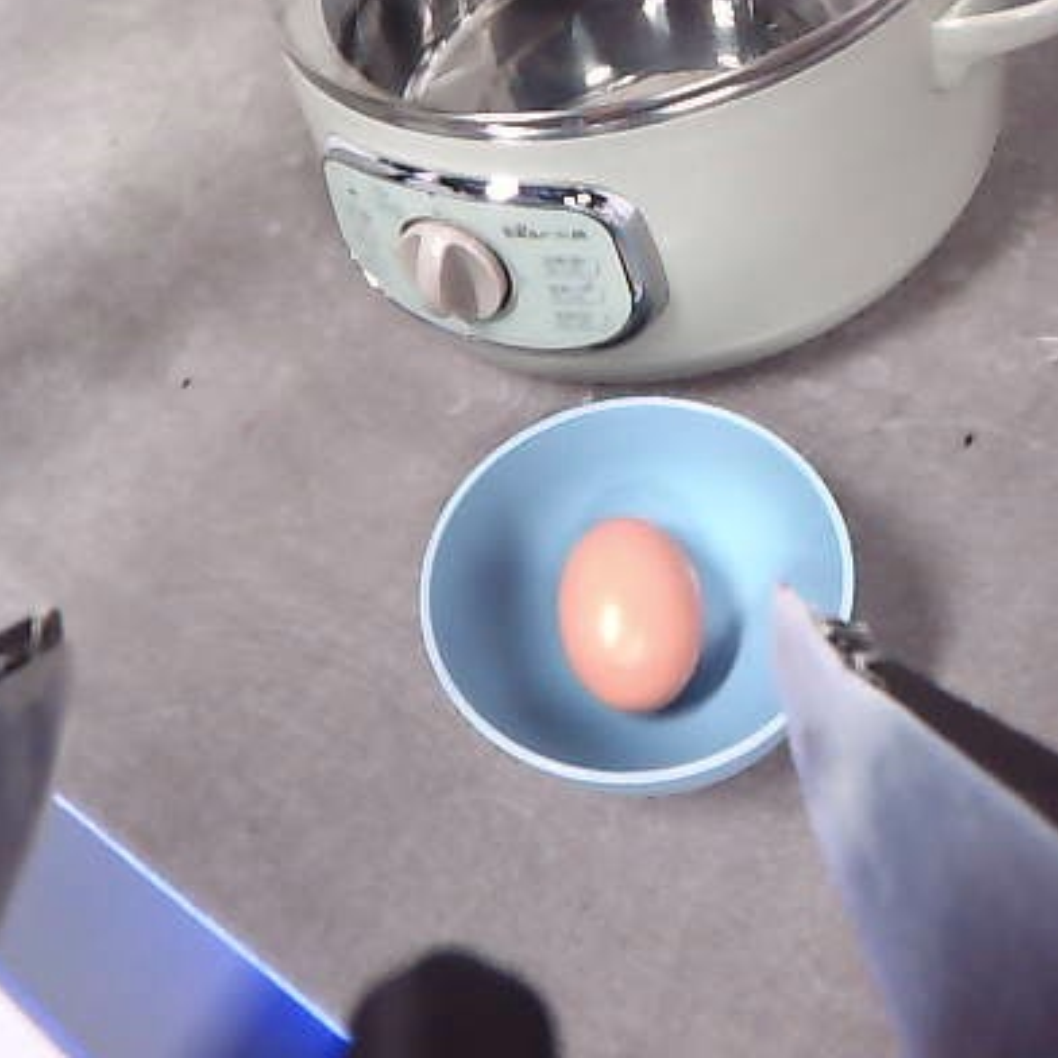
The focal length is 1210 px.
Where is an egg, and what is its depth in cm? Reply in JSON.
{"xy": [630, 578], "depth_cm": 35.9}
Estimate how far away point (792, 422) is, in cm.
41.9
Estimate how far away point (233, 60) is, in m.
0.64
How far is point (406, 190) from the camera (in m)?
0.38
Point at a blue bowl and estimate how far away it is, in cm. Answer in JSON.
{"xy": [689, 465], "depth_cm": 38.1}
